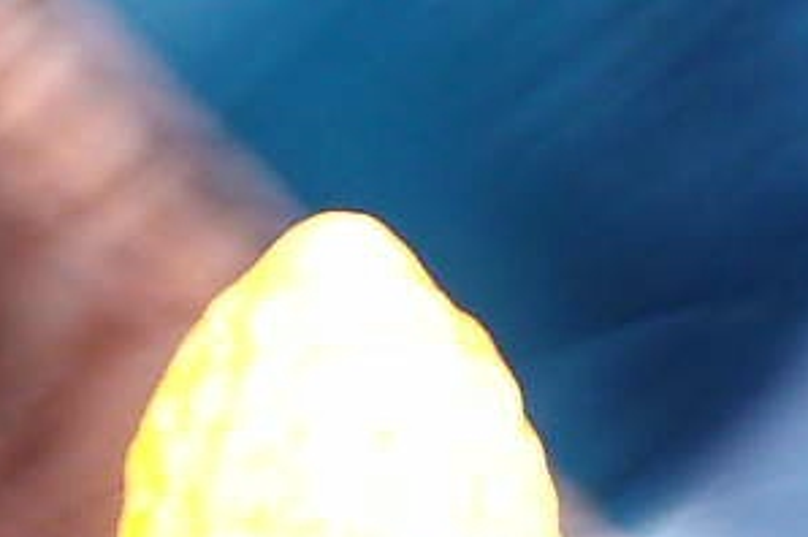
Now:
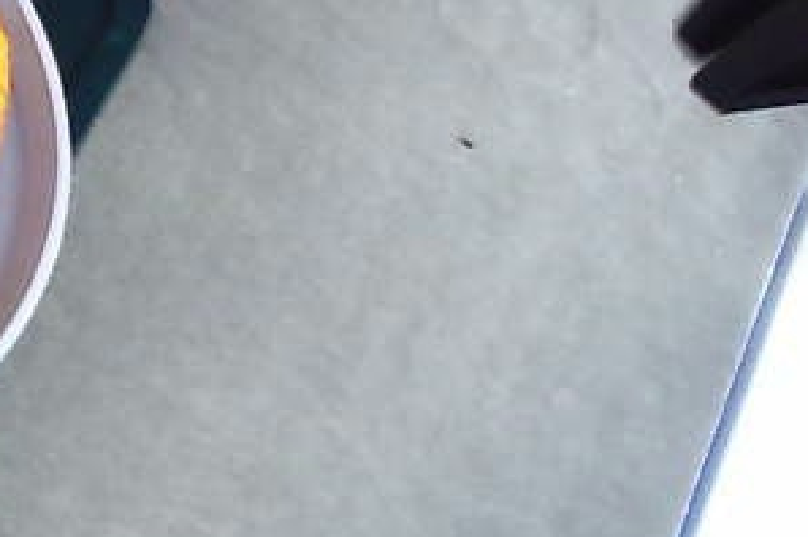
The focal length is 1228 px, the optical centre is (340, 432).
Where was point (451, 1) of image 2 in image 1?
out of view
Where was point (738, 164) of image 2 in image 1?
out of view
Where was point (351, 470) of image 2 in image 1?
out of view
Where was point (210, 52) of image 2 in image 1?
out of view
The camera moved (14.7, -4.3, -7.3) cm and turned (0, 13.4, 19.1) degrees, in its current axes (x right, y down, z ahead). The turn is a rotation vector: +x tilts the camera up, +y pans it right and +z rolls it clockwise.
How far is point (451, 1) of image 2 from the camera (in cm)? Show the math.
Same point in image 1: out of view, so can't triangulate
Depth ≈ 44.2 cm
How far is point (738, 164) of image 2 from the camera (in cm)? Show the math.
Same point in image 1: out of view, so can't triangulate
Depth ≈ 47.3 cm
